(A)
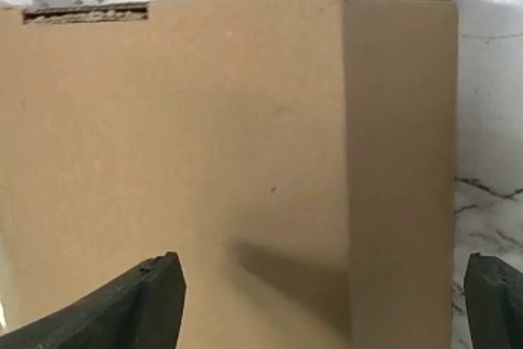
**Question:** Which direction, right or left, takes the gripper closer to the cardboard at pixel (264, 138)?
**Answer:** left

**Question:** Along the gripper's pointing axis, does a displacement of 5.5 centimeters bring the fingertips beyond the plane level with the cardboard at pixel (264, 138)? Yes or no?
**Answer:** yes

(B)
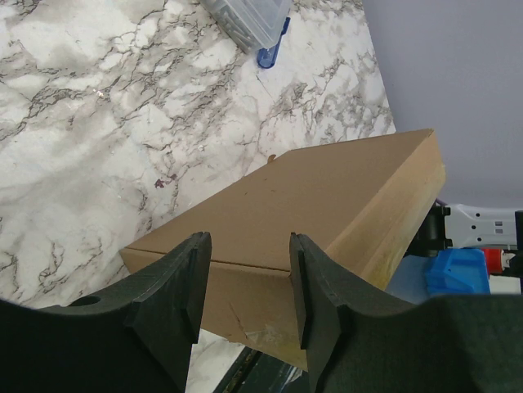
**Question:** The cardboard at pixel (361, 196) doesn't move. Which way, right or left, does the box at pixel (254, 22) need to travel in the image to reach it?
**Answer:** right

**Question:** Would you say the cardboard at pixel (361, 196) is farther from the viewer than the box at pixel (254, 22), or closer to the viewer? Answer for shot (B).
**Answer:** closer

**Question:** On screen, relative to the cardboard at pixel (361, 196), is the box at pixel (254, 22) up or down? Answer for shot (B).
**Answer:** up

